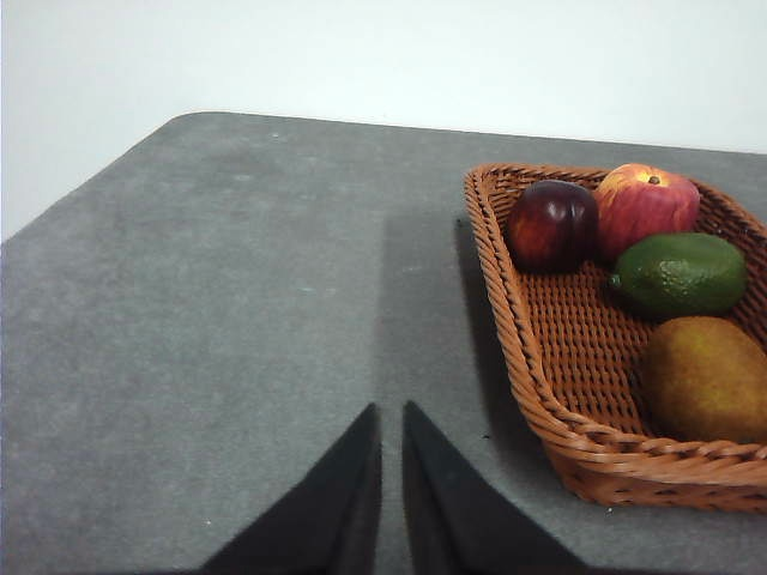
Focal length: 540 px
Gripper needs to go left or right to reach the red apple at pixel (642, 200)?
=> Right.
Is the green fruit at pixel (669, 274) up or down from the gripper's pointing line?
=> Down.
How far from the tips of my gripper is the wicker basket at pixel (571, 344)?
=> 22.7 cm.
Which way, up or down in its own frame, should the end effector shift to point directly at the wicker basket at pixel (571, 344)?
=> Down.
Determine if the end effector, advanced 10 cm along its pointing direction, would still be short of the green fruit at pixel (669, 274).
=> Yes.
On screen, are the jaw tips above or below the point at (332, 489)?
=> Above.
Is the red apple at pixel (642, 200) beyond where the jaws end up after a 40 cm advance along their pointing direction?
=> No.
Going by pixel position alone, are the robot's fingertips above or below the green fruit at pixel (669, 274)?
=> Below.
